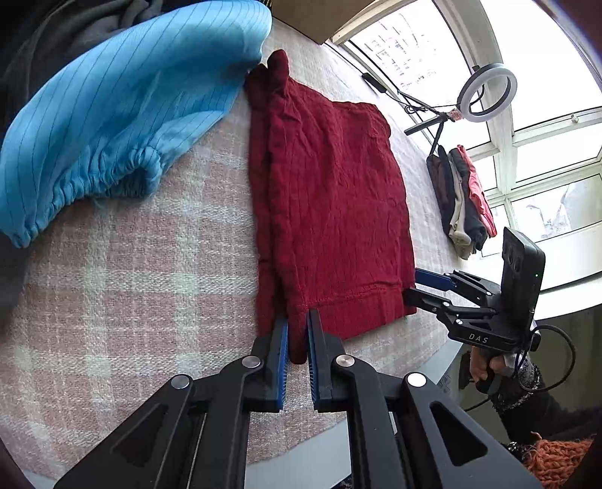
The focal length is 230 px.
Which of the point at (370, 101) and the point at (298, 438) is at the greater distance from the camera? point at (370, 101)
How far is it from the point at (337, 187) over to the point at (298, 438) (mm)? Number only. 189
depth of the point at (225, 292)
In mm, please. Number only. 119
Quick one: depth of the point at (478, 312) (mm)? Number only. 166
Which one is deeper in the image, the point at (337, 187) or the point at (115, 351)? point at (337, 187)
